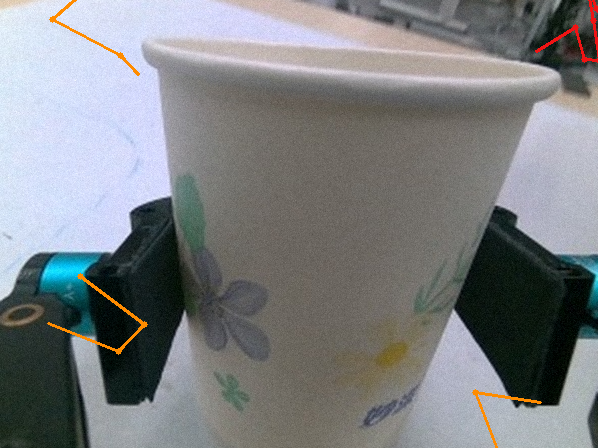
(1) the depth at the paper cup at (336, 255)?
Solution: roughly 60mm
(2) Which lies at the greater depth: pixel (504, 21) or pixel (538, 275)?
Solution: pixel (504, 21)
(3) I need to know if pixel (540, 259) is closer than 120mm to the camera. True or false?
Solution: true
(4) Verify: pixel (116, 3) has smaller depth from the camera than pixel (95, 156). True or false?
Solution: false
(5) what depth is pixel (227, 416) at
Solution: roughly 93mm
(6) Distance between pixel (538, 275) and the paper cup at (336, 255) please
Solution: roughly 35mm
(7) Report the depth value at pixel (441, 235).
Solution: roughly 63mm
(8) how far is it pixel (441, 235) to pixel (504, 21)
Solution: roughly 2916mm
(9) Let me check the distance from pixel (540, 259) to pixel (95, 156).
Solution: roughly 182mm
